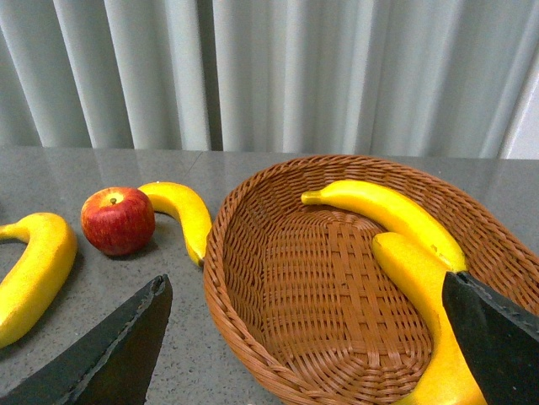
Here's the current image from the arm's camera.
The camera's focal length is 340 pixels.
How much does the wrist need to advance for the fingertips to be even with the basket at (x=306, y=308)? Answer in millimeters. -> 125 mm.
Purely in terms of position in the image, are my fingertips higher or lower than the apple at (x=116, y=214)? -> Lower.
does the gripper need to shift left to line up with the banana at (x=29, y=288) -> Yes.
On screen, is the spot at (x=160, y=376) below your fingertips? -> Yes.
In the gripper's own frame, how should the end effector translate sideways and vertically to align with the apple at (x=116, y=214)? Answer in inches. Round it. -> 6 in left; 4 in down.
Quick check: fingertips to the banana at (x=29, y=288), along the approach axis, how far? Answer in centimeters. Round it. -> 12 cm.
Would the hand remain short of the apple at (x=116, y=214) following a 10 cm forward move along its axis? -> Yes.
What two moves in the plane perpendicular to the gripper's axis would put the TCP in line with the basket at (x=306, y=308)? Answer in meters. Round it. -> 0.02 m right; 0.14 m down.
